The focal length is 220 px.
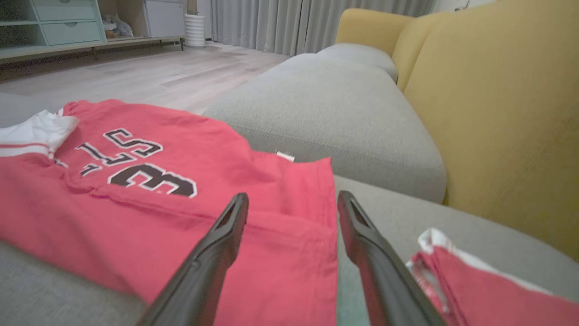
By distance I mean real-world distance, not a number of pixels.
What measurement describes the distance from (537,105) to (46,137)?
60.7 centimetres

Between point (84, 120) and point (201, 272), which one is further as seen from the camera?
point (84, 120)

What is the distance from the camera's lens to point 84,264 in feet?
0.435

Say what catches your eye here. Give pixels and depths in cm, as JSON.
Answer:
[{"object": "yellow backrest", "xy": [498, 112], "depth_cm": 37.7}]

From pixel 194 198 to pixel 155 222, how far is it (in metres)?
0.035

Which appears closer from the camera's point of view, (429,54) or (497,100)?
(497,100)

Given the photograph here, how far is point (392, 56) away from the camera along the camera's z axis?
6.464 feet

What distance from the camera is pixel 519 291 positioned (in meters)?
0.133

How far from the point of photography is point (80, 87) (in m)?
1.345

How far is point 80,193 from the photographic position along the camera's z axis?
0.577 feet

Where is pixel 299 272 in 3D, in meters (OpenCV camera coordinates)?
(0.006, 0.058, 0.142)

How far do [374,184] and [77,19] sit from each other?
7.687 ft

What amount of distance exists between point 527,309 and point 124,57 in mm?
2841

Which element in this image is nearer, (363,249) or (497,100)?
(363,249)

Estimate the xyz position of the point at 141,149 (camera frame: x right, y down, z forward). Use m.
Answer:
(-0.163, -0.035, 0.242)

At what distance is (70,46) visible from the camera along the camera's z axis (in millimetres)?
1525

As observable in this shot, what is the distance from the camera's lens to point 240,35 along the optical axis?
326.0cm

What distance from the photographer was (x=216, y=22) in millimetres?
3257
